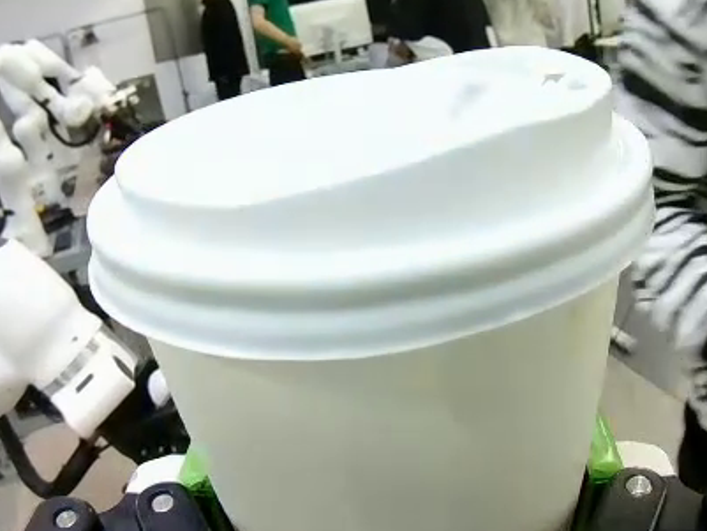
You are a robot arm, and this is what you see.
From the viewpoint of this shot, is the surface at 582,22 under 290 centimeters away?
No.
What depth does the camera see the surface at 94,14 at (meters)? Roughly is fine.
5.60 meters.
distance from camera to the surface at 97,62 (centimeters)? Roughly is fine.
572 centimeters.
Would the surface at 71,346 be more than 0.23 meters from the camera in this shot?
Yes.
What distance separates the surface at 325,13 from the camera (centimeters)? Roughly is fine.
473 centimeters.
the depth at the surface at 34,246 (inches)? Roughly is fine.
81 inches.
